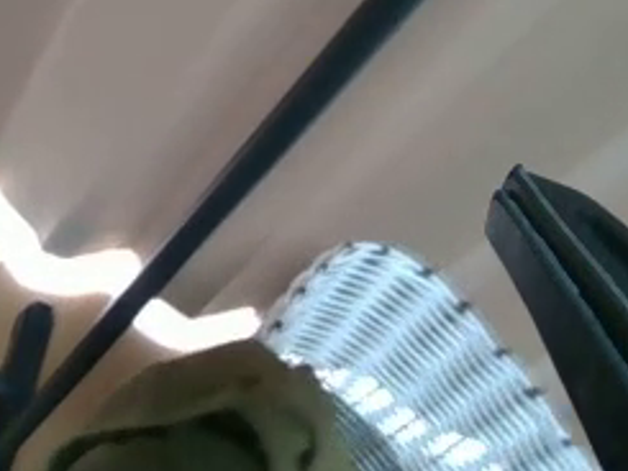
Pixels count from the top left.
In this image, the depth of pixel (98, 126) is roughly 86.9 cm.
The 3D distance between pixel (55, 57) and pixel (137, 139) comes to 13.2 cm.
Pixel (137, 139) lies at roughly 88.1 cm from the camera.
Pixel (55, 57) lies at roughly 79.1 cm from the camera.
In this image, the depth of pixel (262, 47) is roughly 78.4 cm.
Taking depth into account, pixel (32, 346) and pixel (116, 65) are 30.8 cm apart.
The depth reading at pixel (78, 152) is 88.8 cm.
